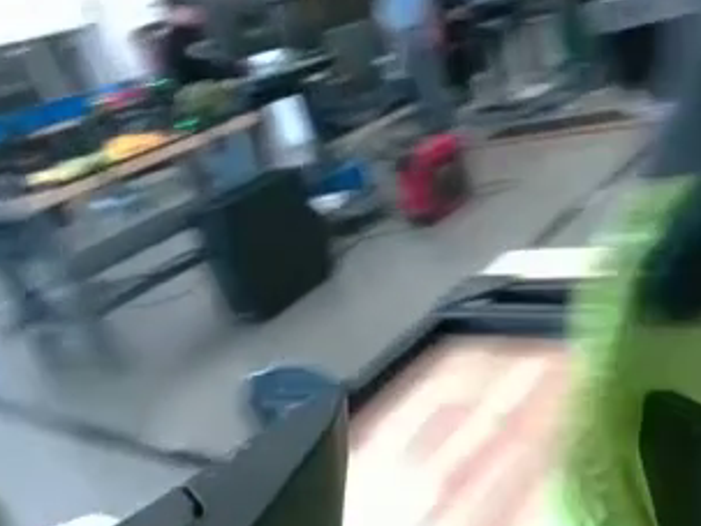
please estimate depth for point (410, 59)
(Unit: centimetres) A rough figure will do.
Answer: Around 432 centimetres
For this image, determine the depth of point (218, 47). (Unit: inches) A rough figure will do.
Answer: Around 157 inches
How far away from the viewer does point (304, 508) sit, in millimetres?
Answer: Around 80 millimetres
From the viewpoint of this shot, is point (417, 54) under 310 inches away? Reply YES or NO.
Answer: YES
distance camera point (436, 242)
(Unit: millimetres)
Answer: Around 3926 millimetres
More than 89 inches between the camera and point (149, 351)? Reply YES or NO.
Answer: YES
